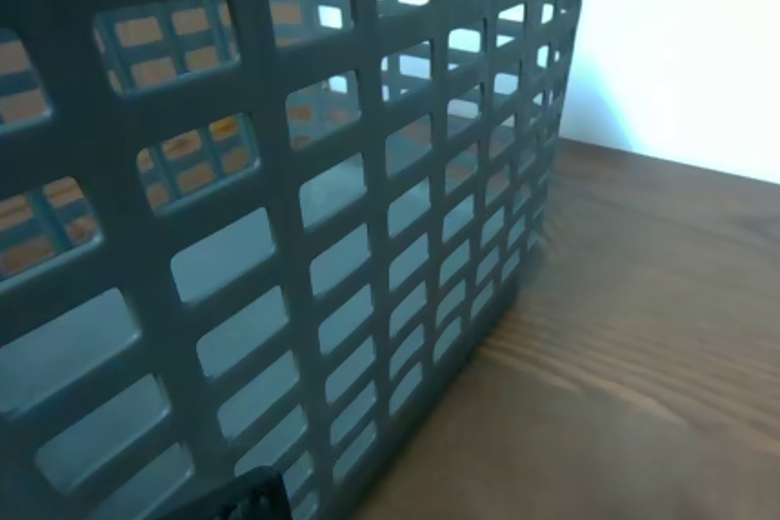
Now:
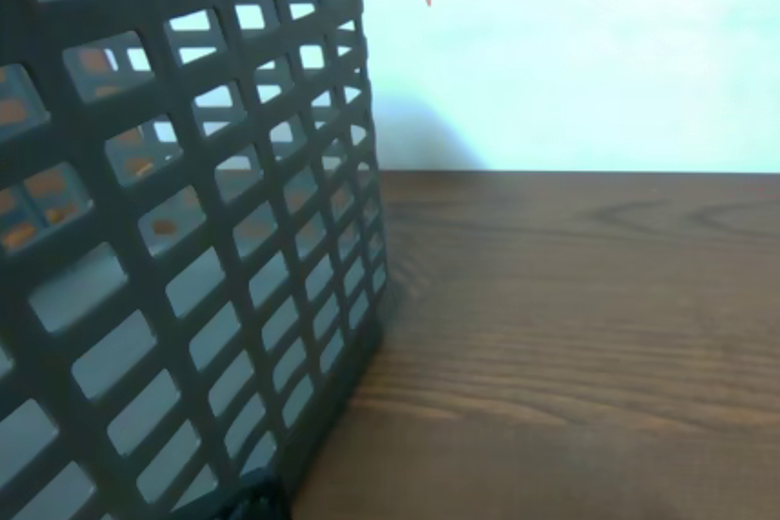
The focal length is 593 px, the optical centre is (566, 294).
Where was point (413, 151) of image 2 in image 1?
[572, 122]
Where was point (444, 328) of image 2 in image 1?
[578, 300]
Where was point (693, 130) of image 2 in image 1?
out of view
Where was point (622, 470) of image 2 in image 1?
[738, 486]
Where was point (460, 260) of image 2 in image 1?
[602, 238]
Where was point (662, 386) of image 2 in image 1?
out of view
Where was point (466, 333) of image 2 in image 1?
[598, 310]
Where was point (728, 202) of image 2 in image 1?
out of view
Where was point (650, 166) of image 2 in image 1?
out of view
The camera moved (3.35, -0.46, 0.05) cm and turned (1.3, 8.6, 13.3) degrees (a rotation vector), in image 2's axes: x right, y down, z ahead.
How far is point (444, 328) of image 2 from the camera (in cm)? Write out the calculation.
Match in image 1: (578, 300)
Lens distortion: small
Corrected for the turn = (578, 300) rotated by (-1.3, -8.6, -13.3) degrees = (492, 321)
Shift in x = 492 − 444 = 48 px
Pixels from centre = 492 − 566 = -74 px
Depth = (focal length × move right − pixels from centre × move ahead) / shift = (593 × 3.35 − (-74) × 0.05) / 48 = (1986.55 − (-3.7)) / 48 = 1990.25 / 48 = 41.5 cm
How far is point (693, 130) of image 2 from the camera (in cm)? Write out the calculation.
Match in image 1: out of view, so can't triangulate
Depth ≈ 58.9 cm
